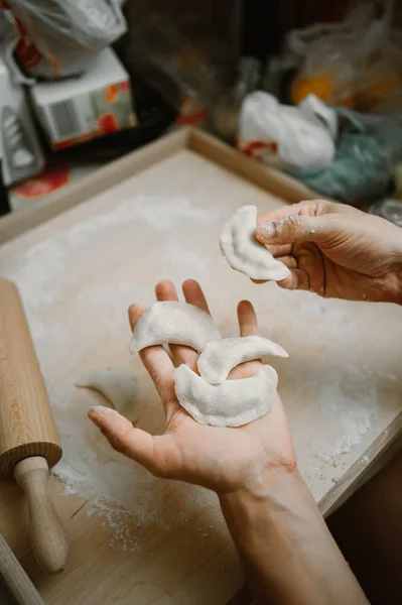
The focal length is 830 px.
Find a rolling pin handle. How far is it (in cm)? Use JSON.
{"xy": [42, 515], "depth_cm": 79.5}
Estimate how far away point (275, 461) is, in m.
0.809
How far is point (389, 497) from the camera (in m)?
0.950
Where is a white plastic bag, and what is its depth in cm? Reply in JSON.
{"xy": [287, 132], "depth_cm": 118.3}
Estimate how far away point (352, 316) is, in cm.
103.4
